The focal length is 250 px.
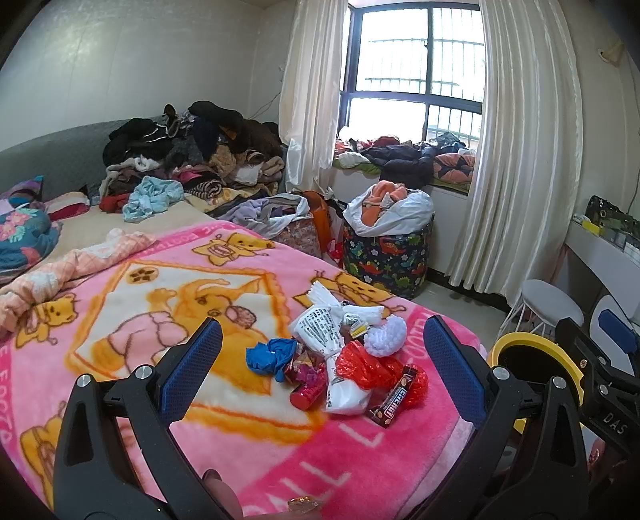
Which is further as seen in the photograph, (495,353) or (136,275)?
(136,275)

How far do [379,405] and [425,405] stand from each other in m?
0.081

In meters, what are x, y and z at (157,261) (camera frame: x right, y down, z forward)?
(-0.446, 0.018, 0.569)

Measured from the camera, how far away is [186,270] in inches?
21.46

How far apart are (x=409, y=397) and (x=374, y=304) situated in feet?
0.807

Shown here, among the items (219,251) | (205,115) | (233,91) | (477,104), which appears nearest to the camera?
(219,251)

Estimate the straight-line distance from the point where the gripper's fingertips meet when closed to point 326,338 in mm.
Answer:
181

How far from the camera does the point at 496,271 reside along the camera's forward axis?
1.200 m

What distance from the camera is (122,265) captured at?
20.50 inches

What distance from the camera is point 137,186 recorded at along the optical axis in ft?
3.537

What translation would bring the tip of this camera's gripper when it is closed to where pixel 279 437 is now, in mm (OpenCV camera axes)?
(-46, 170, 88)

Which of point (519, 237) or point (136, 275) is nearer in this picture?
point (136, 275)

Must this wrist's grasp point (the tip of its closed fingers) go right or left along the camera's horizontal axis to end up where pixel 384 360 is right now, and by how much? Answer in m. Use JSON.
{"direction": "right", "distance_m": 0.077}

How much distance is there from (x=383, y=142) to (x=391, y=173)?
0.410m

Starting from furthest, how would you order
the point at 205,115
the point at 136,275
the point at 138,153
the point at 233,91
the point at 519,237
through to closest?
1. the point at 233,91
2. the point at 205,115
3. the point at 138,153
4. the point at 519,237
5. the point at 136,275

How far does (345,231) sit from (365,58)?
2162 mm

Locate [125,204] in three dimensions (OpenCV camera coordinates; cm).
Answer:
(-103.9, -26.7, 99.3)

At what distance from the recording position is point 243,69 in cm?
204.3

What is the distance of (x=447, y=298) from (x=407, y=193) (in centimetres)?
72.3

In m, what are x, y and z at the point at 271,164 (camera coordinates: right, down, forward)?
(-0.369, -0.688, 1.781)

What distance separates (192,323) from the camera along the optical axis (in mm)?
378

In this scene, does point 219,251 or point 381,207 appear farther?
point 381,207

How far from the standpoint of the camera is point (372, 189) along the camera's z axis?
1347 millimetres

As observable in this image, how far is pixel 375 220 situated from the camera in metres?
1.253

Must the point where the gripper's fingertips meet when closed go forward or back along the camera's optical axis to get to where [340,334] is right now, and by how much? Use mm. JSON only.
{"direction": "forward", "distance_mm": 177}

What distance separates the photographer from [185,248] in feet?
2.173

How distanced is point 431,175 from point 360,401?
1494 millimetres
